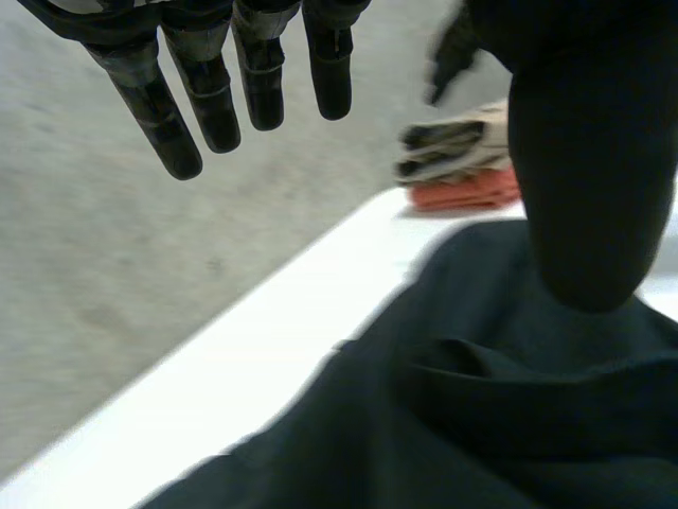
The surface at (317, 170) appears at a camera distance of 33.1 inches.
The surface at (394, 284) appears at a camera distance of 19.4 inches.
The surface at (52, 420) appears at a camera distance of 21.0 inches.
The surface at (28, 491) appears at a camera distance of 17.8 inches.
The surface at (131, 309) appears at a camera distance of 23.7 inches.
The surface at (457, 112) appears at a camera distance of 46.8 inches.
